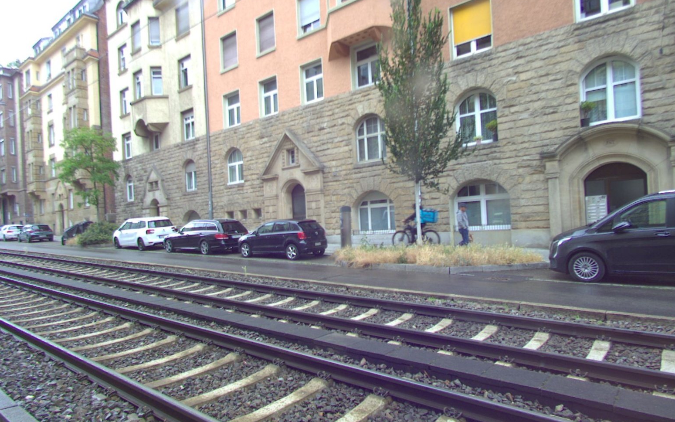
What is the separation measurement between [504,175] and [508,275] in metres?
5.29

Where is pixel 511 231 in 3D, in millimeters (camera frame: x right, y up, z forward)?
(6033, -702, 15406)

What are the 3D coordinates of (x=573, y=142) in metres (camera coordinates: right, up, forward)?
(7.27, 2.04, 13.82)

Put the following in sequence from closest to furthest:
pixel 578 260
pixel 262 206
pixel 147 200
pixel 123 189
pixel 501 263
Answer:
pixel 578 260
pixel 501 263
pixel 262 206
pixel 147 200
pixel 123 189

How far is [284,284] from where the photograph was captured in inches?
380

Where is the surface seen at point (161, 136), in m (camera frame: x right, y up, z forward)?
(-12.07, 5.00, 29.45)

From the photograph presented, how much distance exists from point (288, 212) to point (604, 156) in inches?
545

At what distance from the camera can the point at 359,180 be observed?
1911cm

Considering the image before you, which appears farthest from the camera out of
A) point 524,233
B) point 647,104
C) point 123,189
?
point 123,189

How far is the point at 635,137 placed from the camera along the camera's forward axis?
1305cm

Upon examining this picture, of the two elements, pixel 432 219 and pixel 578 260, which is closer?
pixel 578 260

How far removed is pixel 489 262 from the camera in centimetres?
1176

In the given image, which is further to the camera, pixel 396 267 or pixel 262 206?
pixel 262 206

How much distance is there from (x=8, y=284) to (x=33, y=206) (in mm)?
46184

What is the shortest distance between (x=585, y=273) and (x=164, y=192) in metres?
25.8

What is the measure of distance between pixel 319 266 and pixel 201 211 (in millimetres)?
15026

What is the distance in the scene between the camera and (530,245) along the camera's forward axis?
1476 cm

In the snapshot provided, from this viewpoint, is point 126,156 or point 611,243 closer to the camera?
point 611,243

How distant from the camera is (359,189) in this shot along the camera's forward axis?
19123 millimetres

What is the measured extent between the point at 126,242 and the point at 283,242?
37.9 feet

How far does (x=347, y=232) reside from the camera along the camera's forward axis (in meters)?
16.6

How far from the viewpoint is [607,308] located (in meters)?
9.24

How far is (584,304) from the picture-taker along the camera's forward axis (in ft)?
31.1
